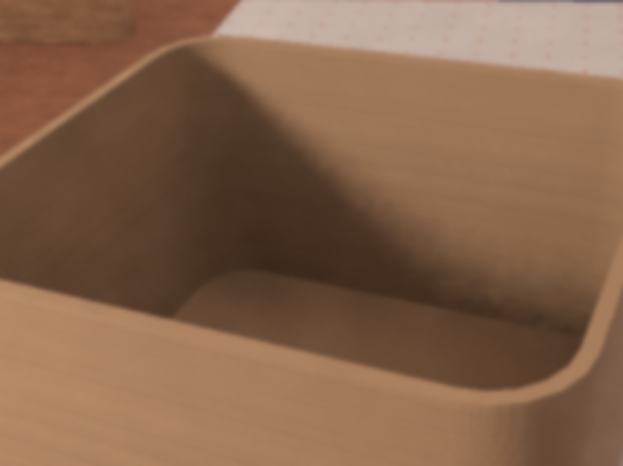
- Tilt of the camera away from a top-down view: 58°
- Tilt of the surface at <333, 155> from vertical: 0°
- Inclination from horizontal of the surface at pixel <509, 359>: 0°
